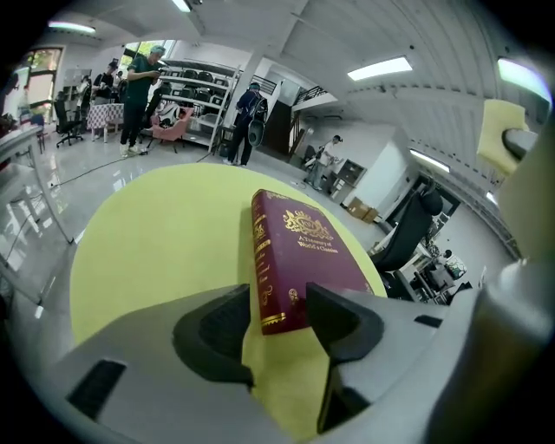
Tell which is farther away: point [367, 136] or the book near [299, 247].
point [367, 136]
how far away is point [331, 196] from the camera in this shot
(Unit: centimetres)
approx. 365.6 centimetres
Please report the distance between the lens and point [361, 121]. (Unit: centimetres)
approx. 323.2 centimetres
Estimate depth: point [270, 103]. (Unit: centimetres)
approx. 385.6 centimetres
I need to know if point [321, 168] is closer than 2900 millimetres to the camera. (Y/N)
N
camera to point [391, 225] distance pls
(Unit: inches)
approx. 163.4 inches
